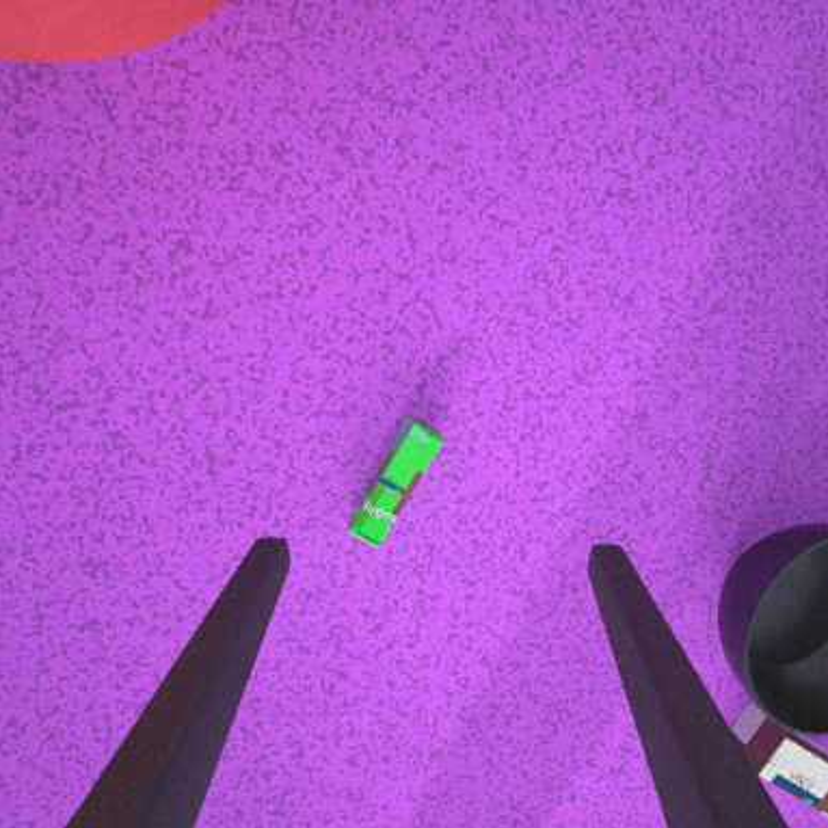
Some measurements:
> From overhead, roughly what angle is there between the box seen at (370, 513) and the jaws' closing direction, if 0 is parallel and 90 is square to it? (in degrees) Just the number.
60
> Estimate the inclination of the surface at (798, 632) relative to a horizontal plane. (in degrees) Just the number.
0
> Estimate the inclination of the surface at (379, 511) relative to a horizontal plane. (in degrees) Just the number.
1
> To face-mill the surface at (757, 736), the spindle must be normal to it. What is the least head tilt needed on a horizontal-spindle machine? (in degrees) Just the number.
0
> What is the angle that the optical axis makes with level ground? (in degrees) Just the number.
80
